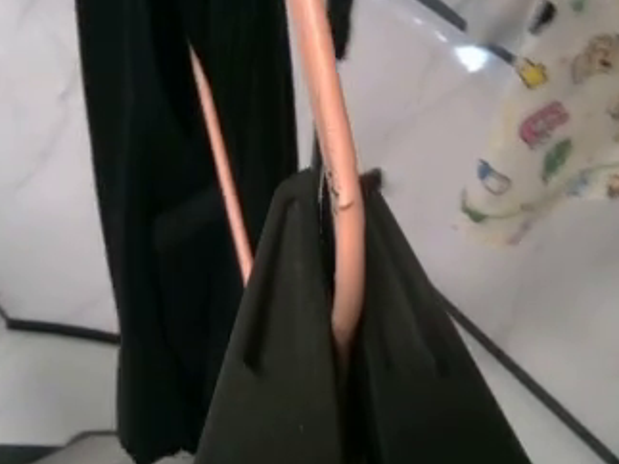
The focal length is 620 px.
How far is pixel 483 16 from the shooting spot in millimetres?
1597

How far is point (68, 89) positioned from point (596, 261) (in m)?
1.28

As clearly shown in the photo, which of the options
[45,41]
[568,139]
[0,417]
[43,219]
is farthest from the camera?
[45,41]

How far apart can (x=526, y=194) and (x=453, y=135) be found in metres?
0.90

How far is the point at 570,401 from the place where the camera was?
1.15 metres

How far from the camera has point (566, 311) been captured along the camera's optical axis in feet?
4.13

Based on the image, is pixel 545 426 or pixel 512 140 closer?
pixel 512 140

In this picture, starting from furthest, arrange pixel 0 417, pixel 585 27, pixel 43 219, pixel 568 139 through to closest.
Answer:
pixel 43 219
pixel 0 417
pixel 568 139
pixel 585 27

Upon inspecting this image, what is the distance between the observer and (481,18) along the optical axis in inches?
63.14

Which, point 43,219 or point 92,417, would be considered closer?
point 92,417

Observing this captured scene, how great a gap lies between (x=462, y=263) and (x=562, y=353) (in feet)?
0.82

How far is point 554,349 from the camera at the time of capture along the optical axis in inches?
47.58

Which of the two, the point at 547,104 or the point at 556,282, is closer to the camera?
the point at 547,104

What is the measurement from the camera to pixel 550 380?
117.3cm

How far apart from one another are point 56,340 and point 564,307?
98.7 cm

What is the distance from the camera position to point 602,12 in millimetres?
505

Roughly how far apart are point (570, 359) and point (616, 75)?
0.78 m

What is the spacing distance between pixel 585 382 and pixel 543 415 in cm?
11.1

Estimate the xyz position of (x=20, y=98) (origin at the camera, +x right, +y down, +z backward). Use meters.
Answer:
(-0.715, -0.329, -1.467)

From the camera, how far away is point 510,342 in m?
1.21

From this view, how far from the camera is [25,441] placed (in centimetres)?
104.7

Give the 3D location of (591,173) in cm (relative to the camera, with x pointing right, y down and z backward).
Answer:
(29.1, -6.1, -65.6)

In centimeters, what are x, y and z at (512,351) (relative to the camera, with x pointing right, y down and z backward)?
(38.1, 22.5, -120.1)
